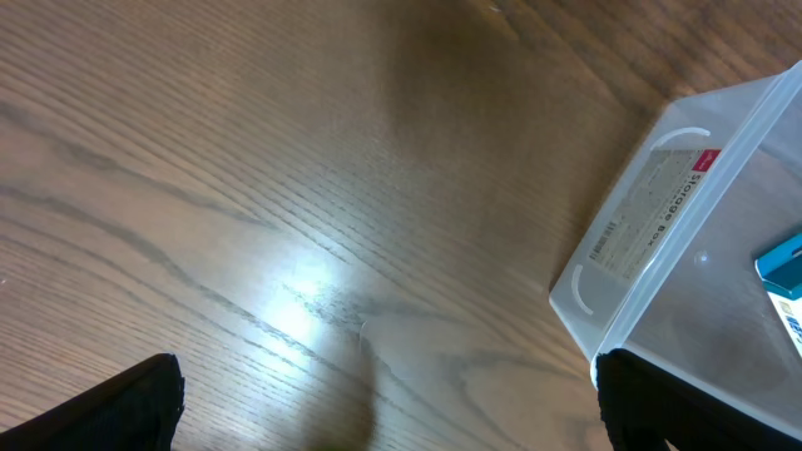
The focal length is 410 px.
Question for the scene: gripper goes 0.05 m ahead in its facing direction — is the container at [694, 229] still beyond it?
=> yes
For alignment with the container at [694, 229], would you move the gripper left or right?
=> right
